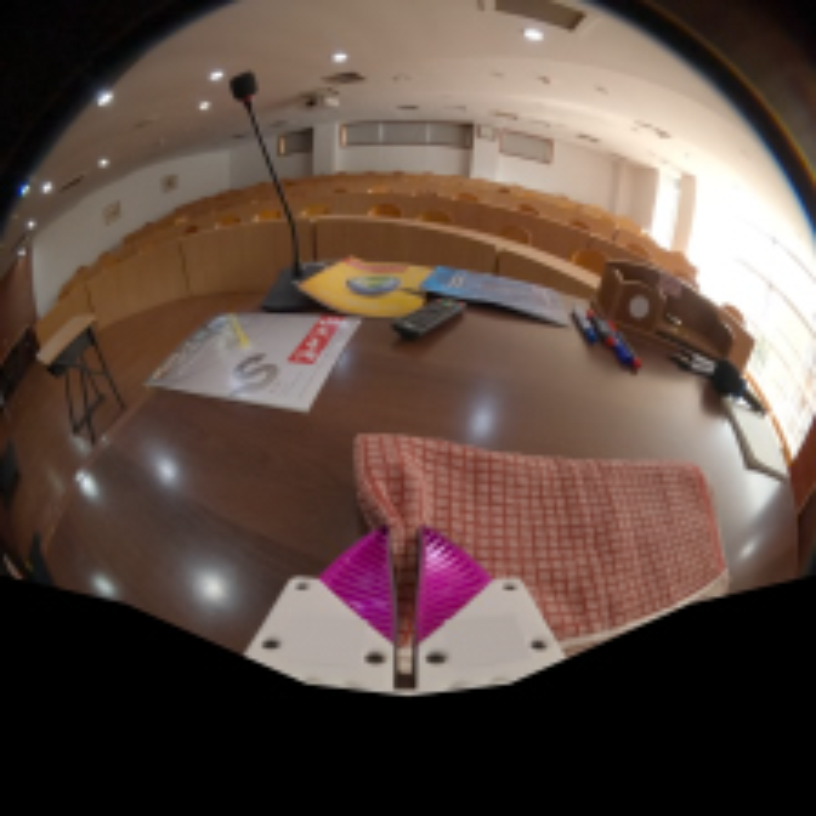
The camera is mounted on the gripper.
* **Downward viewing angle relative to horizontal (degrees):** 41
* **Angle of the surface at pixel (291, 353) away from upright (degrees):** 89
